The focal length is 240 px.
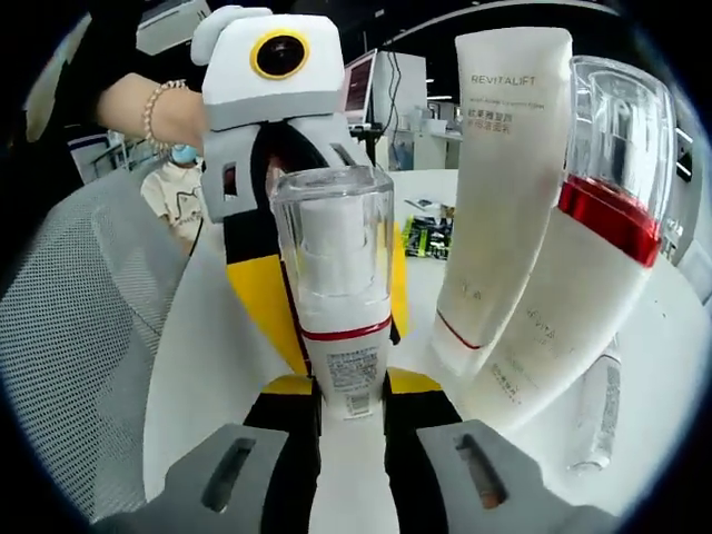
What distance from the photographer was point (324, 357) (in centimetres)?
7.7

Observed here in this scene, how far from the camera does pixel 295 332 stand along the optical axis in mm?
82

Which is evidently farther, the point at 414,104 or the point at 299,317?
the point at 414,104

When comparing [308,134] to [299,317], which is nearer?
[299,317]

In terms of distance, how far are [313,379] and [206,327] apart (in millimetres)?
134

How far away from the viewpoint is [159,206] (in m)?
0.58

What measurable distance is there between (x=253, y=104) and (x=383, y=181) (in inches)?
3.36

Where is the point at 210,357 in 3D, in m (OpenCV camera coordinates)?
(-0.108, 0.069, 0.146)

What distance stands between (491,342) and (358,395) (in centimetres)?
7.1

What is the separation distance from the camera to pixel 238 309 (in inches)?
7.52

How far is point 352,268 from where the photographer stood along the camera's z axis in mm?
65

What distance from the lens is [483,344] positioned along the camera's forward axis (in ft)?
0.34

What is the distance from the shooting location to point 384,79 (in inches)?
123.07

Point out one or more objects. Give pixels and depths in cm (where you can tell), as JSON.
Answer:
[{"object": "thin red ring", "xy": [347, 333]}, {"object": "white REVITALIFT tube", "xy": [501, 189], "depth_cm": 7.4}, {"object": "red collar", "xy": [605, 210]}, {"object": "small clear tube", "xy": [595, 412]}]

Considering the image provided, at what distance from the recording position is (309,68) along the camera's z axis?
0.274ft

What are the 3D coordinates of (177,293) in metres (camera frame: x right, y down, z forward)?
(-0.199, 0.029, 0.212)

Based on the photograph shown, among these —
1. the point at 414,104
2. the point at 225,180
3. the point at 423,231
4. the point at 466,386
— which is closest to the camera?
the point at 225,180

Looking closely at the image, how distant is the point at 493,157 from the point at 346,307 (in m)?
0.08
